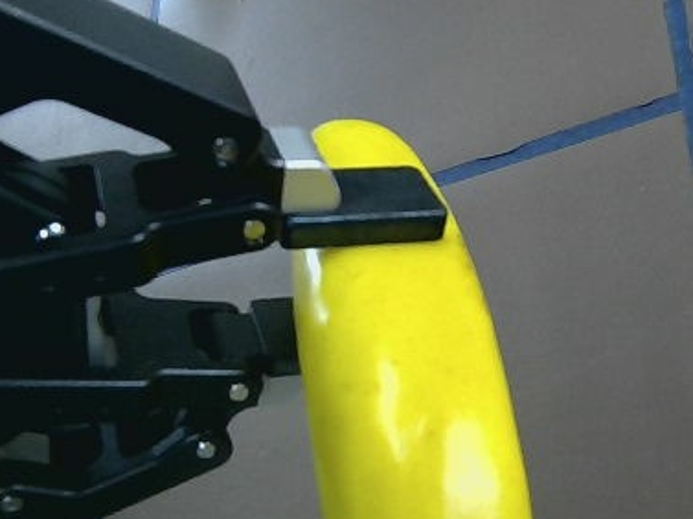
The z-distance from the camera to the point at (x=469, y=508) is 138 mm.
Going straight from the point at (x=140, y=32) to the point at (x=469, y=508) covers 104 mm.
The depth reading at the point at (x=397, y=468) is 143 mm.
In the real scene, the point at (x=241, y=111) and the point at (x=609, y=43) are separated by 320 mm, point to point.
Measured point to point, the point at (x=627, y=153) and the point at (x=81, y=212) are 301 mm apart.
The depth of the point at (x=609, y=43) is 429 mm.
